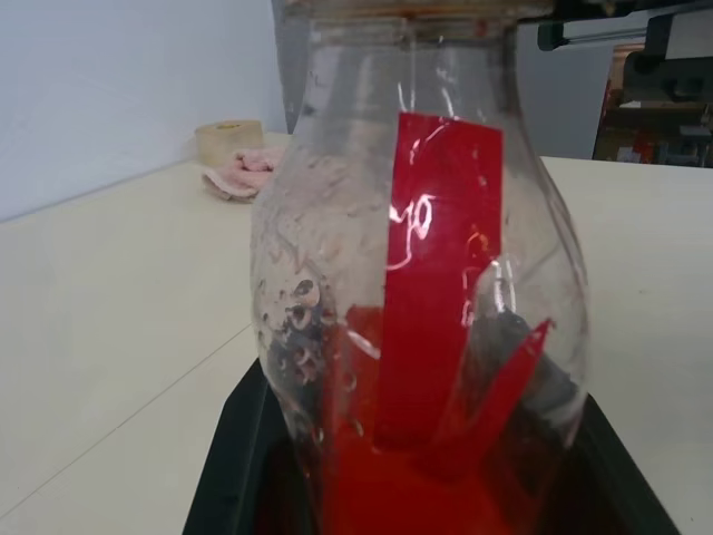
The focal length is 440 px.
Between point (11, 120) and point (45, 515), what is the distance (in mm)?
505

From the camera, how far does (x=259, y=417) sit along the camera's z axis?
0.07m

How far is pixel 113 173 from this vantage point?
624 millimetres

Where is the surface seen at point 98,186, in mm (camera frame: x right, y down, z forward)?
(-362, -119, 613)

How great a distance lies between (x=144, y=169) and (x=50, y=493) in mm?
555

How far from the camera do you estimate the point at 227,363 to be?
0.905 feet

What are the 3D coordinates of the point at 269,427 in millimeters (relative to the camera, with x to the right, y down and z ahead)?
(-13, 23, 65)

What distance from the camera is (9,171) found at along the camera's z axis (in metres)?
0.52

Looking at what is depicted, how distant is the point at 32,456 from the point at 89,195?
0.47 m

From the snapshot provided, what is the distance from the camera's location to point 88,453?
0.22 meters

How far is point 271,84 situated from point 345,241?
2.861ft

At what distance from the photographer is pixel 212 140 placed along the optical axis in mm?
684

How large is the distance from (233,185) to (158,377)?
326 mm

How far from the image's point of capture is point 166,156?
0.69 metres

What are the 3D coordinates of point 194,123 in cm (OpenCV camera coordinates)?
(-26.6, -24.5, 72.0)

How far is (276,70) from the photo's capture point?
33.90 inches

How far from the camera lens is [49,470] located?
216mm
